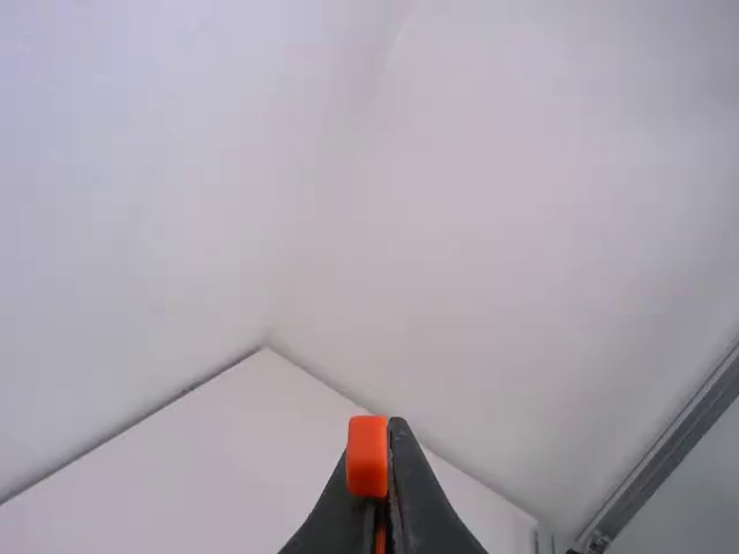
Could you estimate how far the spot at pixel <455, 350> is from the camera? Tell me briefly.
35.9 in.
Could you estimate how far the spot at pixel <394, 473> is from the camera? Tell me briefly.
2.7 in.
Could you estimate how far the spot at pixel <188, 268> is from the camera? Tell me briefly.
25.2 in.
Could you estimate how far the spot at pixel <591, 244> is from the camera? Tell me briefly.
31.4 in.
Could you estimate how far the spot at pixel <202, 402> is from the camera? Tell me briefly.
31.1 in.
